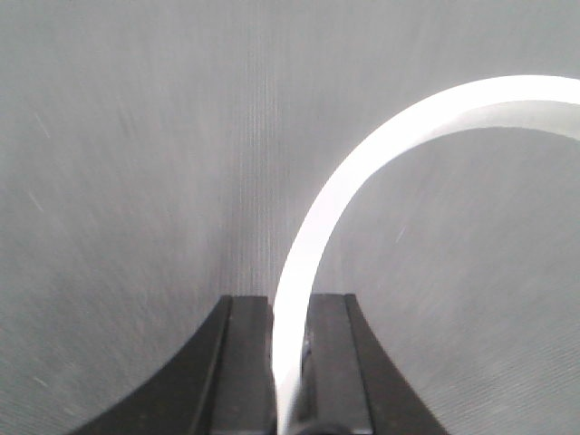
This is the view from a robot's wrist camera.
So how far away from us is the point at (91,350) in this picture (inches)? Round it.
Roughly 8 inches from the viewpoint.
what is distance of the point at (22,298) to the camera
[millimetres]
Estimated at 213 millimetres.
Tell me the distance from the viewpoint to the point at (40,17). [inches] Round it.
The point at (40,17) sits about 11 inches away.
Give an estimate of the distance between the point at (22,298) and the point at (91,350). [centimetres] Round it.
It comes to 4 centimetres.
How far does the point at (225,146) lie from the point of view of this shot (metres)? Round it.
0.25 metres, roughly.
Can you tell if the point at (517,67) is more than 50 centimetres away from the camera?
No.
